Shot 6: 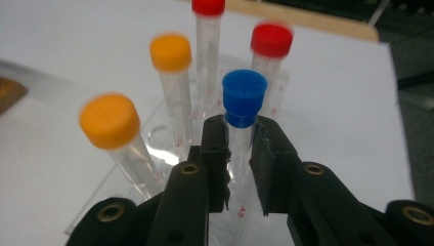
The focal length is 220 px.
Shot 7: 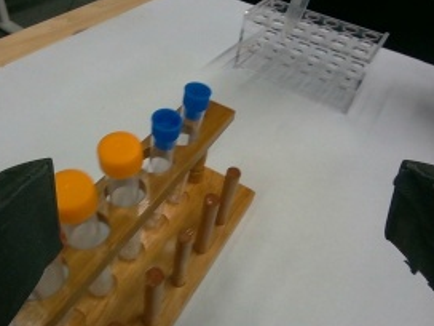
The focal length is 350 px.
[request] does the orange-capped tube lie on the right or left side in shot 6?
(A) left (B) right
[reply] A
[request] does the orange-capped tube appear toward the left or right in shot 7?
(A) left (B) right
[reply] A
